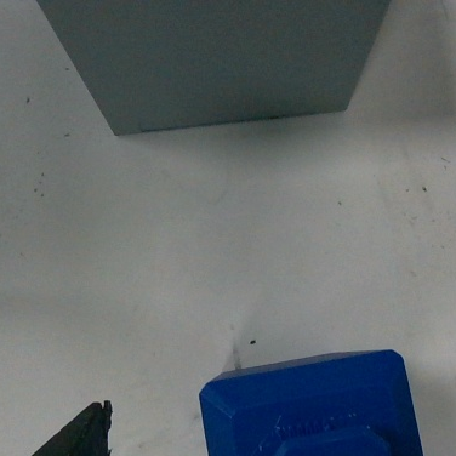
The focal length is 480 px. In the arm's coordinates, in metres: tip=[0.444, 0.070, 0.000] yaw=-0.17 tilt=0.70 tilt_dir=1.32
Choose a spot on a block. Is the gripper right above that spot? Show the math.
Block: pixel (159, 63)
Going straight down, the gripper lands at: (285, 405)
Offset right in the picture ≈ -0.033 m
Offset up in the picture ≈ 0.098 m
Picture right, in the arm's axes = (cos(yaw), sin(yaw)) = (cos(-0.17), sin(-0.17)) = (0.986, -0.169)
Picture up, in the arm's axes = (-sin(yaw), cos(yaw)) = (0.169, 0.986)
Move = offset right × picture right + offset up × picture up = -0.033 × (0.986, -0.169) + 0.098 × (0.169, 0.986) = (-0.016, 0.102) m
Target = tip + move = (0.444, 0.070) + (-0.016, 0.102) = (0.428, 0.172) m
Length of the move = √((-0.016)² + 0.102²) = 0.103 m
Lined up (within 0.02 m)? 0.103 ≥ 0.02, so no
